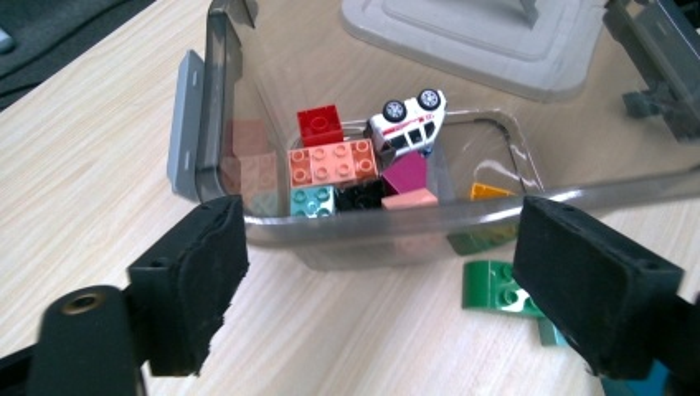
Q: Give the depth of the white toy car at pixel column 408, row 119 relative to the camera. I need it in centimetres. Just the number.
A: 25.9
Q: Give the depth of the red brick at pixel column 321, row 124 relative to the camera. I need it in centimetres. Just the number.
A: 28.4
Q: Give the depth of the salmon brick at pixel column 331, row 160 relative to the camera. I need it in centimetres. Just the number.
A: 26.7
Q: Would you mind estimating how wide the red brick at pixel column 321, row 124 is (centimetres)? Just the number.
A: 3.2
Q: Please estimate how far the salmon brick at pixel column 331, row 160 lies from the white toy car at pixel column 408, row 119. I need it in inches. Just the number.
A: 2.5
